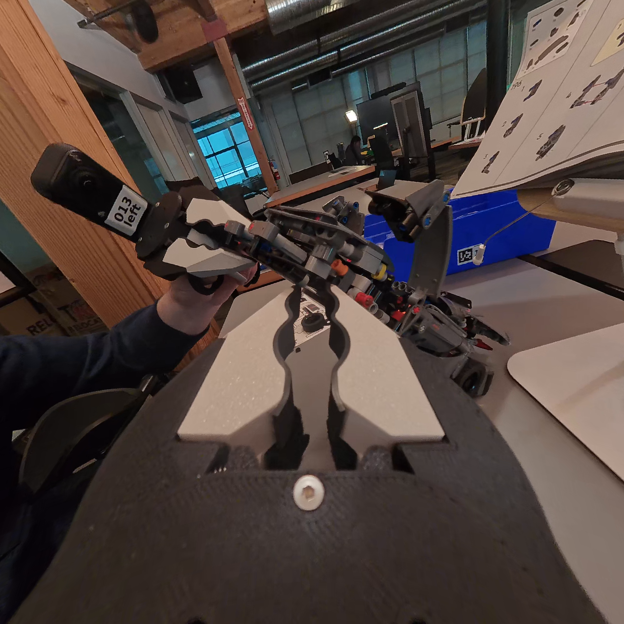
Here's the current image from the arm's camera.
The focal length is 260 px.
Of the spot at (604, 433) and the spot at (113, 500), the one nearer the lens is the spot at (113, 500).
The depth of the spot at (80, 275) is 22.9 inches.
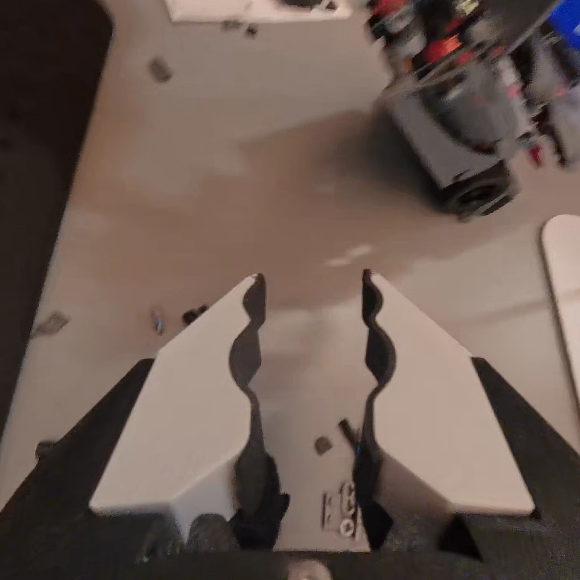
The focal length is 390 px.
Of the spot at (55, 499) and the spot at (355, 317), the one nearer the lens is the spot at (55, 499).
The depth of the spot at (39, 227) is 8.5 inches.
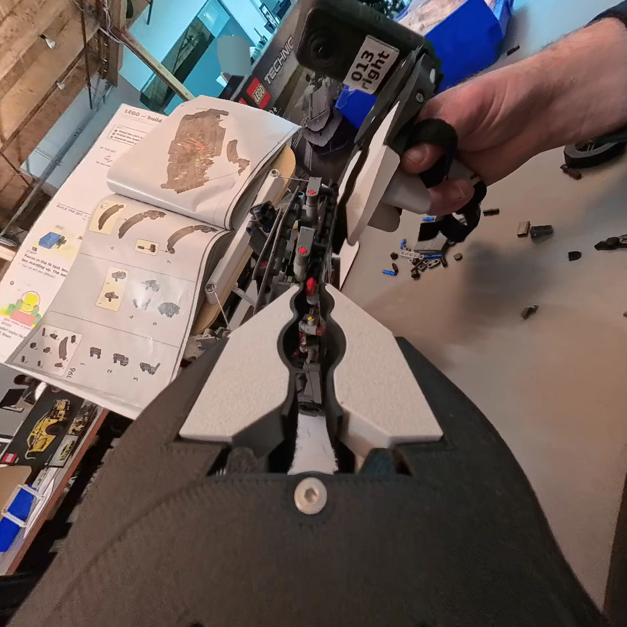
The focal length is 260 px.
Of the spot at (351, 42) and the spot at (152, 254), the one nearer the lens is the spot at (351, 42).
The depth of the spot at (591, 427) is 7.3 inches.
